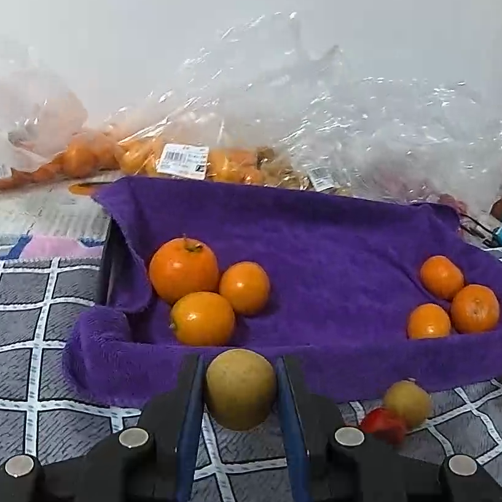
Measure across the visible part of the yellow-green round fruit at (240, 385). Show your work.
Real size ≈ 2.6 cm
Opposite edges: (240, 348), (240, 431)
Apparent size = 431 − 348 = 83 px
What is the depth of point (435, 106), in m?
0.319
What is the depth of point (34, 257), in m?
0.251
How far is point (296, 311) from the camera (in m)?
0.252
